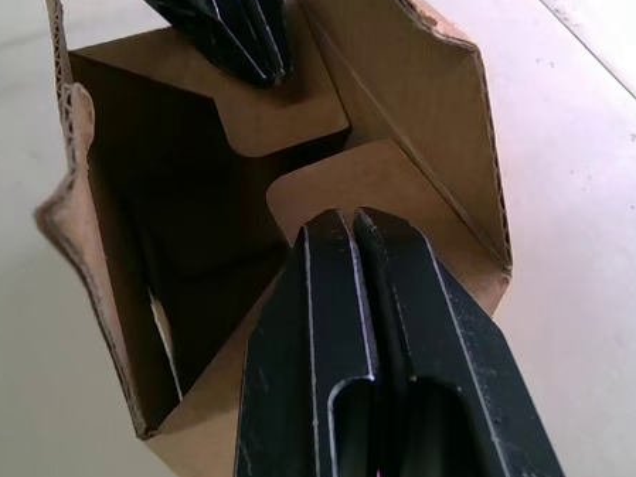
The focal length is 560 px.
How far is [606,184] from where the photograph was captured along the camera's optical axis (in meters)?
0.186

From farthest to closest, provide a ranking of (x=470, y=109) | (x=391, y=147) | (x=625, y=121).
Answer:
(x=625, y=121)
(x=391, y=147)
(x=470, y=109)

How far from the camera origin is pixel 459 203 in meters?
0.108

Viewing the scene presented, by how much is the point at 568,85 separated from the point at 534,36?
3.2 centimetres

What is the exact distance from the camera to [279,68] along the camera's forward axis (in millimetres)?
129

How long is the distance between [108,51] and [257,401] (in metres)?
0.110

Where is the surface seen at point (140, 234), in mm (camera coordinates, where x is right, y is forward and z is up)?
(-52, 161, 1)

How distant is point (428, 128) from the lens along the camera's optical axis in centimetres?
10.8

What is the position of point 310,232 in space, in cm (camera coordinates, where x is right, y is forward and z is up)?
(-0.1, 8.9, 0.1)

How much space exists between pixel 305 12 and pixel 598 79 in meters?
0.135

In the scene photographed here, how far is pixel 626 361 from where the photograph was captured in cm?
14.9

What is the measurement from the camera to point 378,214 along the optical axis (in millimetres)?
99

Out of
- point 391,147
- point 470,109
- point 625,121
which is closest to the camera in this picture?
point 470,109

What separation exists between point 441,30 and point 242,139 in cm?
6.1

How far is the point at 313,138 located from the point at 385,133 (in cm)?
1.9

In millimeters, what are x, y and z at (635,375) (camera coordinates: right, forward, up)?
(82, 147, -36)

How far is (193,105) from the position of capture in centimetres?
14.5

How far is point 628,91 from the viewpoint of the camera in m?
0.211

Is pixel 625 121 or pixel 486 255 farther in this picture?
pixel 625 121

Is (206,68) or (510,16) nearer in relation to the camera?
(206,68)

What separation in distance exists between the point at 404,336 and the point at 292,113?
0.083 m

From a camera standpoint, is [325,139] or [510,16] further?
[510,16]

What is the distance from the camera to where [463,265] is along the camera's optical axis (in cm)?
10.4
